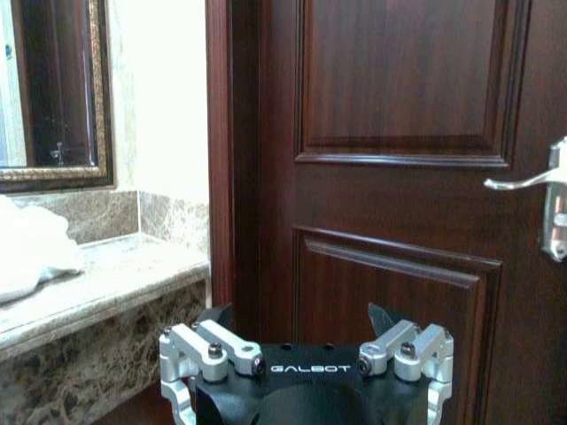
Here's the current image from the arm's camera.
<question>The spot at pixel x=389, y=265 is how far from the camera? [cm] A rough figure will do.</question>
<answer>Around 59 cm.</answer>
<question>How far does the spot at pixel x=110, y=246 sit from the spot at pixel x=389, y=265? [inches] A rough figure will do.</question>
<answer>Around 29 in.</answer>
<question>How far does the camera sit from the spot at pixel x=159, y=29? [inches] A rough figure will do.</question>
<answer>Around 33 in.</answer>
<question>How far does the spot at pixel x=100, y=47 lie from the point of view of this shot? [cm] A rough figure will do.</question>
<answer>Around 81 cm.</answer>
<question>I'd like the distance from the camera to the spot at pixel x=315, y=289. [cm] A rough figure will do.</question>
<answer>Around 70 cm.</answer>
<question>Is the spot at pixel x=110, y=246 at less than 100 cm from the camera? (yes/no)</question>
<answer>Yes.</answer>
